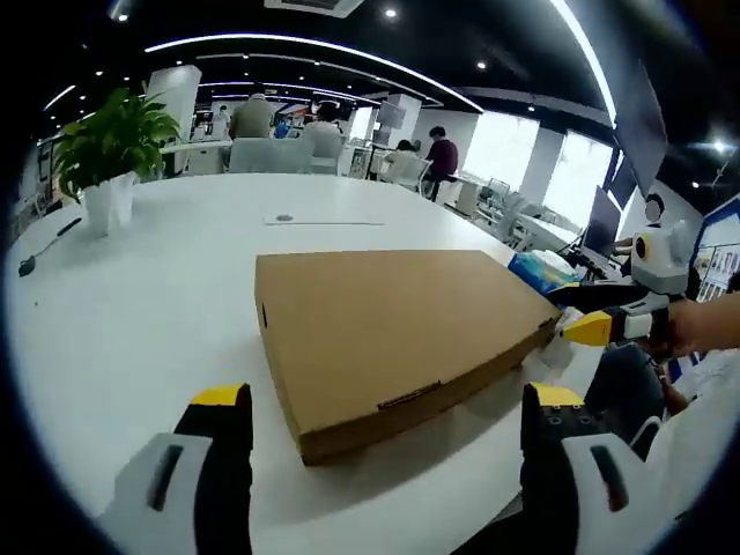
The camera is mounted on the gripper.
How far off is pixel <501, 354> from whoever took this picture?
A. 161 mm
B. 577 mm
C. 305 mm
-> A
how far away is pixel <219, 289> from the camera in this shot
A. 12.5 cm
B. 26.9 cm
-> B
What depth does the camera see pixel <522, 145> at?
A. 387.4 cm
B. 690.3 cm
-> A
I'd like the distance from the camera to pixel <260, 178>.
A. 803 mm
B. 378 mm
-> A
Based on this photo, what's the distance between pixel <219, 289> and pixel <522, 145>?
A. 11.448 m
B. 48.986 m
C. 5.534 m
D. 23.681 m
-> C
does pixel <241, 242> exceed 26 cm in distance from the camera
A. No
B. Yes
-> B
